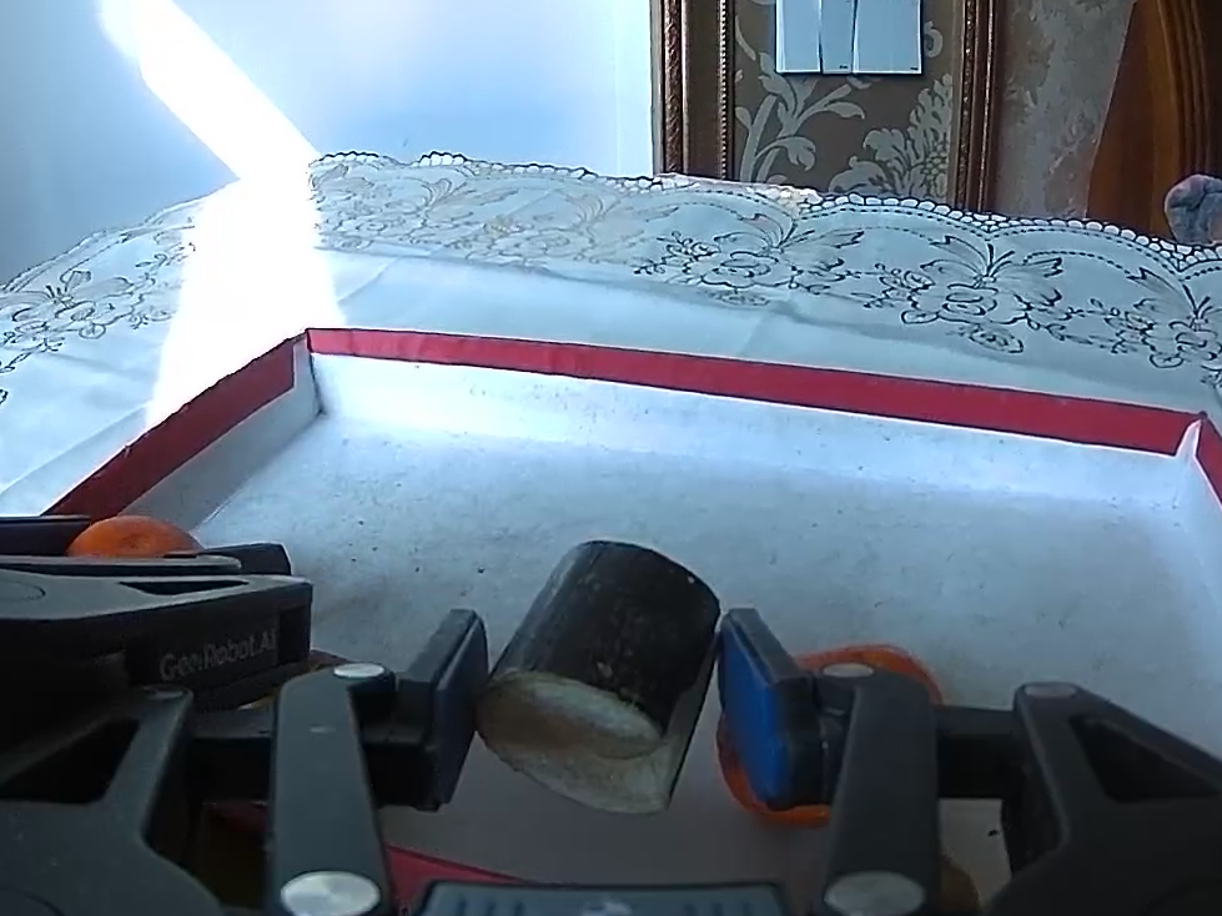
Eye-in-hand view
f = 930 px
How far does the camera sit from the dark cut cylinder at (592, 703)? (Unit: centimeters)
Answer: I'd say 11.7 cm.
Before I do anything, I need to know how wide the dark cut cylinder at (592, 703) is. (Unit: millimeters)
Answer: Roughly 28 mm.
